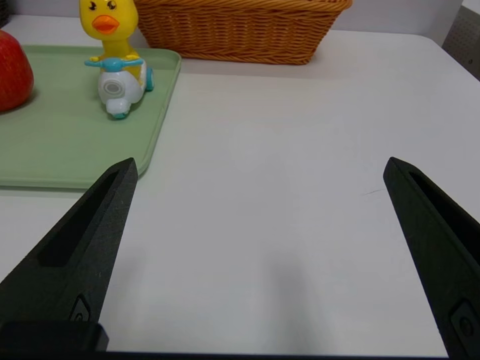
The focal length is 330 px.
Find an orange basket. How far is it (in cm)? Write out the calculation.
Location: (270, 31)
Edge pixels: (142, 32), (326, 32)
Apparent size = 326 − 142 = 184 px
Real size ≈ 23.9 cm
Distance = focal length × real size / apparent size = 330 × 23.9 / 184 = 42.9 cm
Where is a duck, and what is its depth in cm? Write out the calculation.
Location: (107, 15)
Edge pixels: (84, 30), (135, 29)
Apparent size = √((135 − 84)² + (30 − 29)²) = 51 px
Real size ≈ 4.5 cm
Distance = focal length × real size / apparent size = 330 × 4.5 / 51 = 29.1 cm
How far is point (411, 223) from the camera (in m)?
0.097
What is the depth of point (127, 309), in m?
0.190
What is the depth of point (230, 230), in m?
0.236
